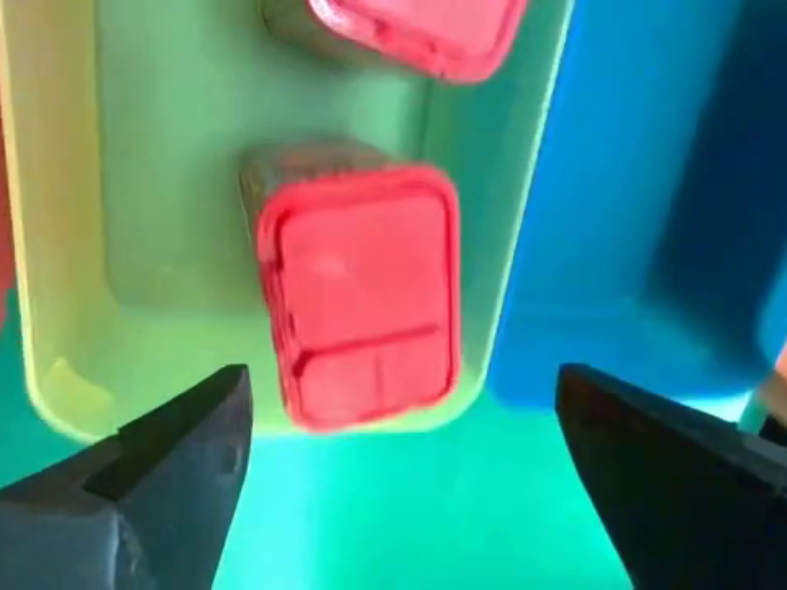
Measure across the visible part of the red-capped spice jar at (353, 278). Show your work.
True span ≈ 4.4 cm
Edge pixels: (266, 296), (458, 258)
Apparent span = √((458 − 266)² + (296 − 258)²) = 196 px
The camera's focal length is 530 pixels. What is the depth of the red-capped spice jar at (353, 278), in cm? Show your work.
Depth = focal length × true span / apparent span = 530 × 4.4 / 196 = 11.9 cm
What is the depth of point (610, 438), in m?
0.088
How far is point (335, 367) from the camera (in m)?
0.119
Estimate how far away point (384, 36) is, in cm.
10.0
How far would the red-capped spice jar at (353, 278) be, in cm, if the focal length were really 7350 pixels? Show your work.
Depth = focal length × true span / apparent span = 7350 × 4.4 / 196 = 165.0 cm
